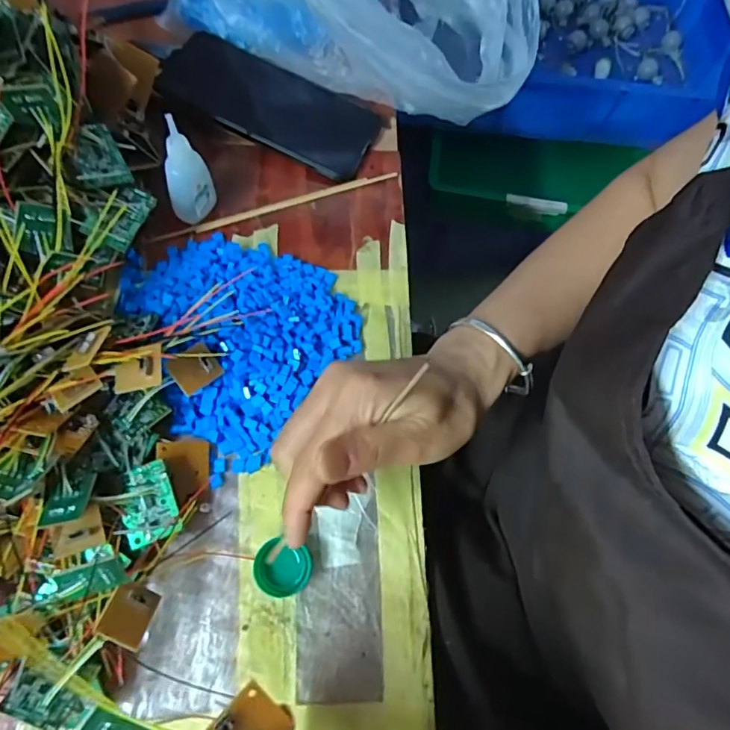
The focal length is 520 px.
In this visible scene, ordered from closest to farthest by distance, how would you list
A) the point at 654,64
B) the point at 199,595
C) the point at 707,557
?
the point at 707,557, the point at 199,595, the point at 654,64

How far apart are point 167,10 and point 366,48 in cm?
23.6

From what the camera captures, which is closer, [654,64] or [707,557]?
[707,557]

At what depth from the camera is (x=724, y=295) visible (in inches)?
7.34

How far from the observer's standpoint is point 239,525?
0.312 m

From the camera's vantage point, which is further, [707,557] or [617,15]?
[617,15]

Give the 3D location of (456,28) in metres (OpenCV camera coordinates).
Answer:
(0.085, -0.313, 0.480)

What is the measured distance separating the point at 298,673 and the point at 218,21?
1.689 feet

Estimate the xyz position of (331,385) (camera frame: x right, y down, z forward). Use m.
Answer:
(-0.016, 0.010, 0.246)

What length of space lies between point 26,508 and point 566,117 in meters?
0.898

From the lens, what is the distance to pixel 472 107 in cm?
41.5

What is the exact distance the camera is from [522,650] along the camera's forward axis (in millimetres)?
324

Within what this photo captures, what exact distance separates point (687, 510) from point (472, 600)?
7.42 inches

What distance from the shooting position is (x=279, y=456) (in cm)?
25.3

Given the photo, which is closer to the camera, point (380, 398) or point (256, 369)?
point (380, 398)

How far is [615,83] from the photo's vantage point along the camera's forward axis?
0.800 m

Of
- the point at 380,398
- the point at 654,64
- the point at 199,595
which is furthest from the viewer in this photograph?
the point at 654,64

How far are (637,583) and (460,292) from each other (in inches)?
40.62

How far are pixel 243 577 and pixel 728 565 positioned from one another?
23.9cm

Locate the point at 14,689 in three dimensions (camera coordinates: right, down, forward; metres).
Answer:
(-0.174, 0.161, 0.256)

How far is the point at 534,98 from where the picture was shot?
0.815 m

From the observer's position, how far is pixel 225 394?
0.333m

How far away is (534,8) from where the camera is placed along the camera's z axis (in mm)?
438
